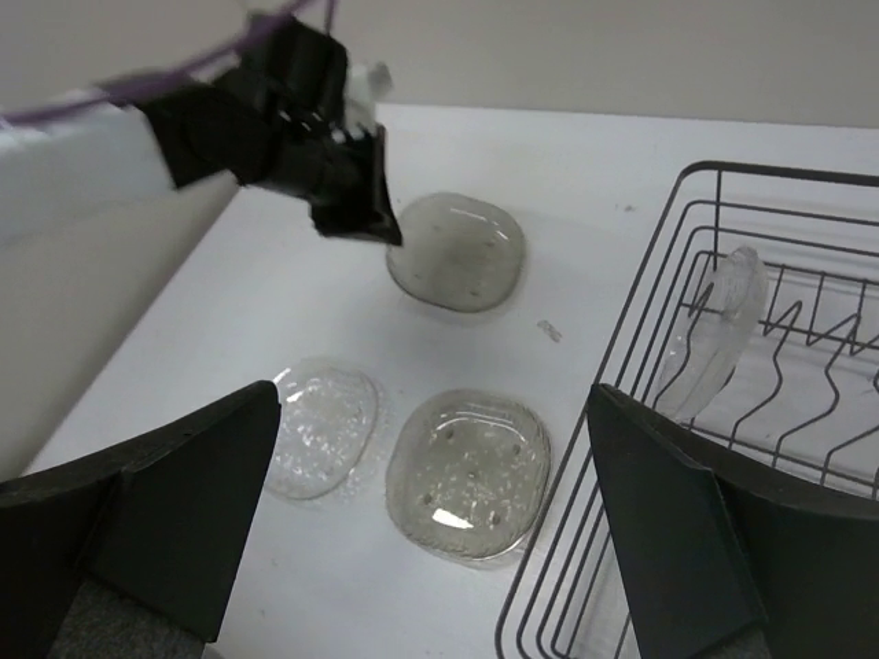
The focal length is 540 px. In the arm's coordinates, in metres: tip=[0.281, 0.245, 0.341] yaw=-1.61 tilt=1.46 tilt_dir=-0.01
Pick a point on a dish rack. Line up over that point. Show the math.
Dish rack: at (794, 408)
Going straight down, the gripper lands at: (581, 578)
Offset right in the picture: about 0.182 m
Offset up in the picture: about 0.114 m
Picture right, in the arm's axes = (cos(yaw), sin(yaw)) = (cos(-1.61), sin(-1.61)) = (-0.039, -0.999)
Picture up, in the arm's axes = (-sin(yaw), cos(yaw)) = (0.999, -0.039)
Move = offset right * picture right + offset up * picture up = 0.182 * (-0.039, -0.999) + 0.114 * (0.999, -0.039) = (0.107, -0.186) m
New position = tip + move = (0.281, 0.245) + (0.107, -0.186) = (0.388, 0.059) m
Length of the move = sqrt(0.107^2 + (-0.186)^2) = 0.215 m
Lined up already (within 0.02 m)? 0.215 >= 0.02, so no
